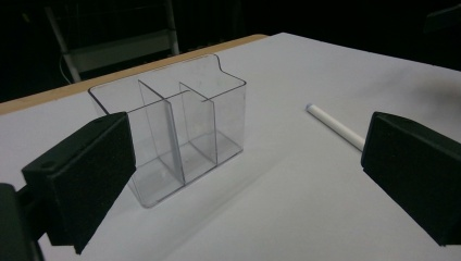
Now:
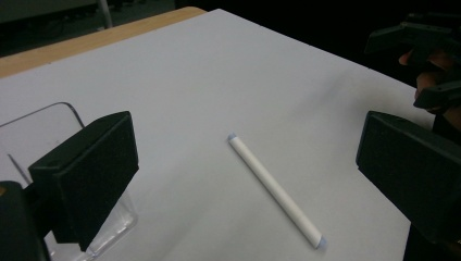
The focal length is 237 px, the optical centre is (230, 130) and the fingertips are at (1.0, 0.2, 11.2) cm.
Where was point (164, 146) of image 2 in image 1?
[256, 111]
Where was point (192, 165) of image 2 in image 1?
[280, 122]
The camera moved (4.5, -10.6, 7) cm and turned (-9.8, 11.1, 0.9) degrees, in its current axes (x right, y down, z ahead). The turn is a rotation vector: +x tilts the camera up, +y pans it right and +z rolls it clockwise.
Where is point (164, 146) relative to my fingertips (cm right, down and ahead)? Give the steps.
Match in image 1: (256, 111)
Lens distortion: small
With the camera's turn undone = (256, 111) rotated by (9.8, -11.1, -0.9) degrees = (209, 69)
Shift in y = 69 - 146 = -77 px
Pixels from centre = 69 - 130 = -61 px
Depth = (focal length * move down - pixels from centre * move ahead) / shift = (237 * (-10.6) - (-61) * 7) / (-77) = (-2512.2 - (-427)) / (-77) = -2085.2 / (-77) = 27.1 cm
Right of the camera = (x - centre x) * depth / focal length = (164 - 230) * 27.1 / 237 = -7.5 cm
Down from the camera = (y - centre y) * depth / focal length = (146 - 130) * 27.1 / 237 = 1.8 cm
Offset = (right, down, depth) - fingertips = (-7.5, 1.8, 27.1) - (1.0, 0.2, 11.2) = (-8.5, 1.6, 15.9) cm
Between the fingers? no
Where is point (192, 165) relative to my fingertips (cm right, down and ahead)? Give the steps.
Match in image 1: (280, 122)
Lens distortion: small
With the camera's turn undone = (280, 122) rotated by (9.8, -11.1, -0.9) degrees = (233, 81)
Shift in y = 81 - 165 = -84 px
Pixels from centre = 81 - 130 = -49 px
Depth = (focal length * move down - pixels from centre * move ahead) / shift = (237 * (-10.6) - (-49) * 7) / (-84) = (-2512.2 - (-343)) / (-84) = -2169.2 / (-84) = 25.8 cm
Right of the camera = (x - centre x) * depth / focal length = (192 - 230) * 25.8 / 237 = -4.1 cm
Down from the camera = (y - centre y) * depth / focal length = (165 - 130) * 25.8 / 237 = 3.8 cm
Offset = (right, down, depth) - fingertips = (-4.1, 3.8, 25.8) - (1.0, 0.2, 11.2) = (-5.1, 3.6, 14.6) cm
Between the fingers? no
